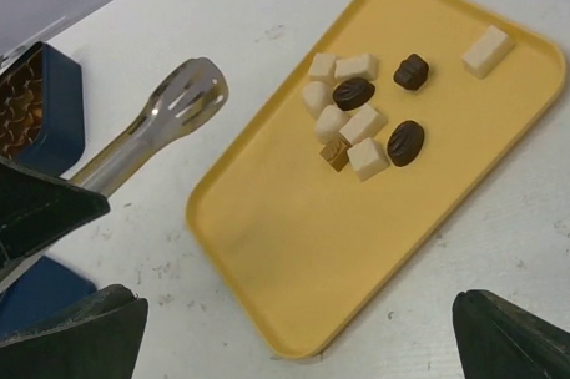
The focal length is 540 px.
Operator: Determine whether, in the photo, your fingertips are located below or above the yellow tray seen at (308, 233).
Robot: below
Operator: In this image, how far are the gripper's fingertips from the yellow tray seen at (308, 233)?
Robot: about 30.3 cm
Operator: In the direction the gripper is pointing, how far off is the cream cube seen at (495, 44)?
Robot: about 27.8 cm
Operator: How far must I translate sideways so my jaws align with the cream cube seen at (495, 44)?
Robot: 14.3 cm right
